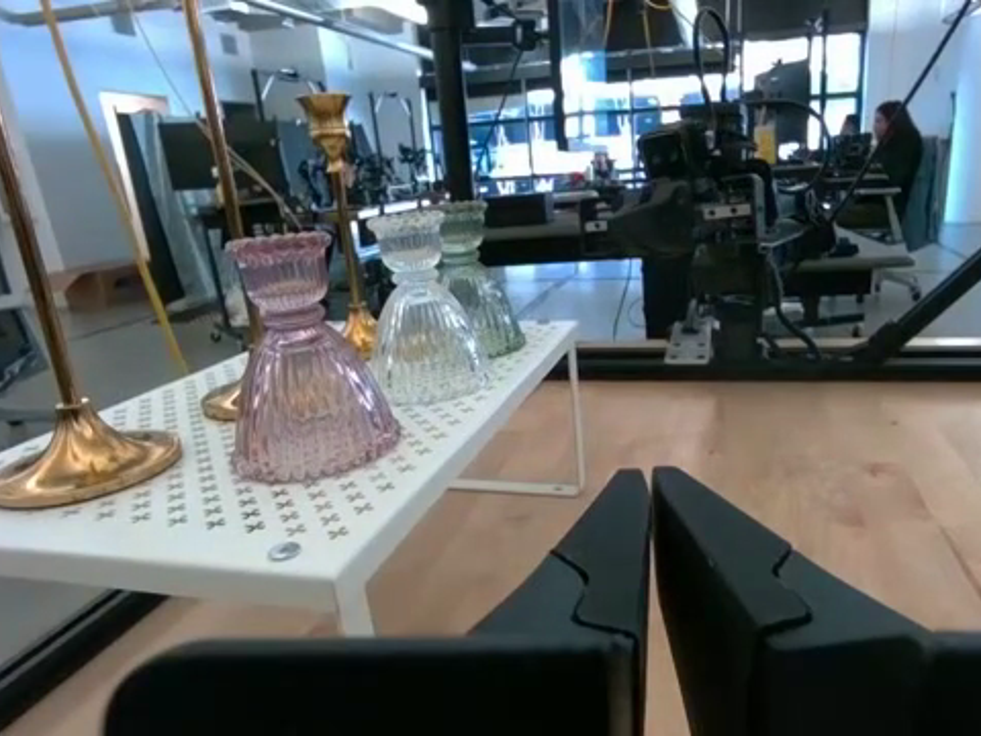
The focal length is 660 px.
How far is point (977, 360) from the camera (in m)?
0.707
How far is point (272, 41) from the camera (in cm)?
445.1
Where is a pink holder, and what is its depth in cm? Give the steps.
Location: (305, 369)
Edge pixels: (311, 231), (318, 479)
Size in pixels = √((318 − 311)² + (479 − 231)²) = 248 px
Actual size ≈ 9.6 cm
Distance = focal length × actual size ÷ size in pixels = 660 × 9.6 ÷ 248 = 25.5 cm
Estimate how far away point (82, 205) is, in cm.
494.0
